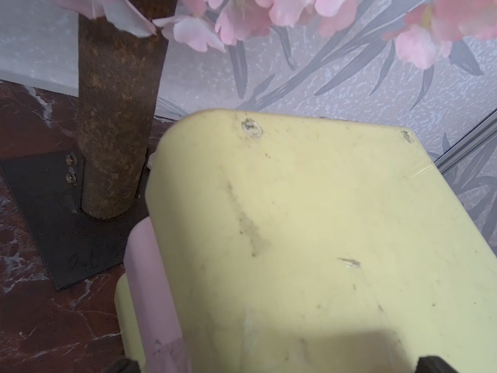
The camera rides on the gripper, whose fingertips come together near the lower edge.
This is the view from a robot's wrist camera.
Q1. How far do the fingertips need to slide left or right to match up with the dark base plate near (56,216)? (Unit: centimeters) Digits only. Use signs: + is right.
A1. -21.6

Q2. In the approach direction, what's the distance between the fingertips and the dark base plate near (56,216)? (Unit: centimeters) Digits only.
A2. 18.5

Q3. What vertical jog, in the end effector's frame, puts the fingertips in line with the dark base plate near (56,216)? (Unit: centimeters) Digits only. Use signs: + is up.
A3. -4.3

